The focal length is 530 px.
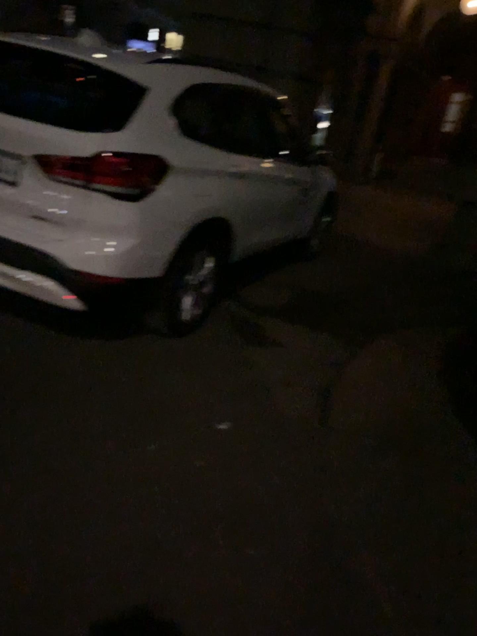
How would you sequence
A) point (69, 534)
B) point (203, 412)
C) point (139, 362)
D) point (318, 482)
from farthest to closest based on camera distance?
point (139, 362), point (203, 412), point (318, 482), point (69, 534)

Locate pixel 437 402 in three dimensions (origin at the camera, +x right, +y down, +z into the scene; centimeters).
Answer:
(114, 52, 303)

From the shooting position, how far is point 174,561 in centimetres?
167

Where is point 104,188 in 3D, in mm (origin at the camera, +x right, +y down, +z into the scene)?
(-619, -568, 2473)

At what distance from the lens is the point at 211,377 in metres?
2.81

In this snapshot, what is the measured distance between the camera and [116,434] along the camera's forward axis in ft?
7.18

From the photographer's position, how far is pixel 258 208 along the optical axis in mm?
3424

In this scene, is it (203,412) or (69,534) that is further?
(203,412)

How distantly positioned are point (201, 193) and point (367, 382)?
1432 mm

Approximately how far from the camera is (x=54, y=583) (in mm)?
1517

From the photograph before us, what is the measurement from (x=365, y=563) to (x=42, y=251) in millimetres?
1944

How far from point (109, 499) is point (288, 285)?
286 cm

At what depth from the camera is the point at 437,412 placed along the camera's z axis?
292cm

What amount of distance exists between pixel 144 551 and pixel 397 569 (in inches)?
34.3

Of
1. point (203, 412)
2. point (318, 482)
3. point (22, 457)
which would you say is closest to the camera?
point (22, 457)

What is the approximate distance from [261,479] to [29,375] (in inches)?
45.7

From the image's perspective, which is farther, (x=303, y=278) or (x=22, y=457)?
(x=303, y=278)

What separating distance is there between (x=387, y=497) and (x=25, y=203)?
2116mm

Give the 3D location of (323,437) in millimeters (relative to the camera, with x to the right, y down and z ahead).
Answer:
(399, 590, 2490)

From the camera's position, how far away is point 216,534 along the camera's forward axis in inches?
71.1

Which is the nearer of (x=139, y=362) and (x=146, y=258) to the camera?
(x=146, y=258)

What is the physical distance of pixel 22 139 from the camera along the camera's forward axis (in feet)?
8.20

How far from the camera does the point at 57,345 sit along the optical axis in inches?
109
